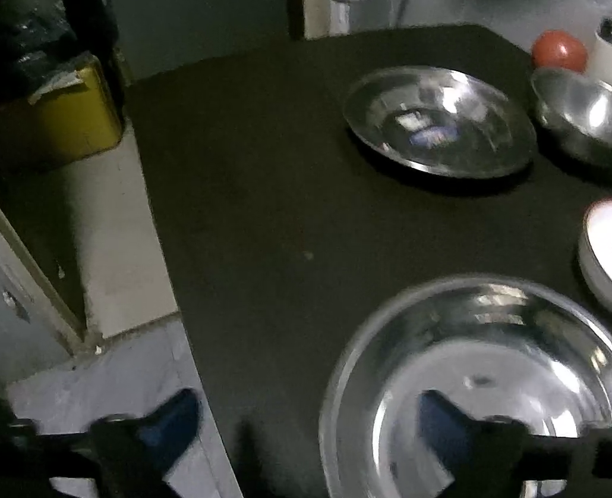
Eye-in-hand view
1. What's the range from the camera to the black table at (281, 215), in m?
about 0.295 m
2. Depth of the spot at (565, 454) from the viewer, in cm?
about 7.4 cm
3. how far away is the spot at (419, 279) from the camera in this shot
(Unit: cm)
about 25.7 cm
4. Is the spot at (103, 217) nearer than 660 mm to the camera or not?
no
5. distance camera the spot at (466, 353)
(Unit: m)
about 0.196 m
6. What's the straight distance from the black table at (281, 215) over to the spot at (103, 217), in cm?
about 125.8 cm
